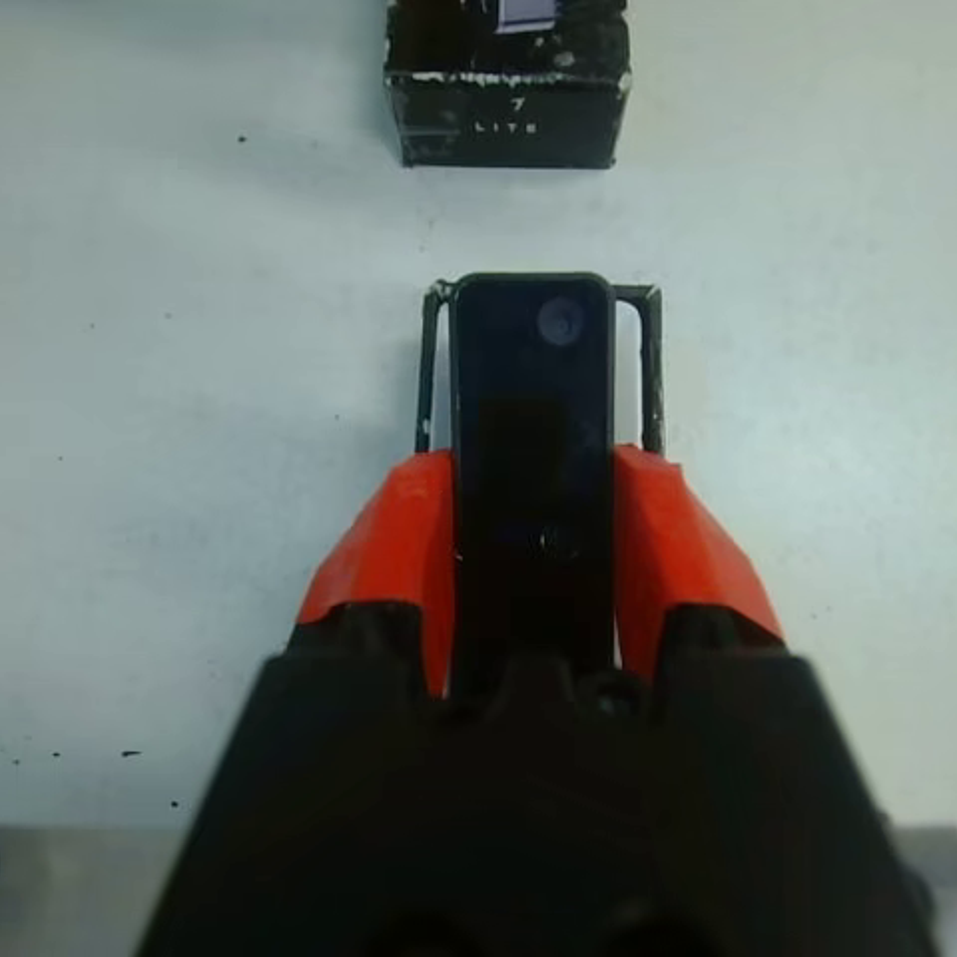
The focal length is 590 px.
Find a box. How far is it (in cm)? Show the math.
Position in the image: (495, 80)
Endpoints: (387, 84), (629, 84)
Size in pixels = 629 - 387 = 242 px
Actual size ≈ 5.2 cm
Depth = focal length · actual size / size in pixels = 590 · 5.2 / 242 = 12.7 cm
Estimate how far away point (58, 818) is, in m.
0.12
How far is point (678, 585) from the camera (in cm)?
7.8
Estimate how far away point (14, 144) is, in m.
0.15
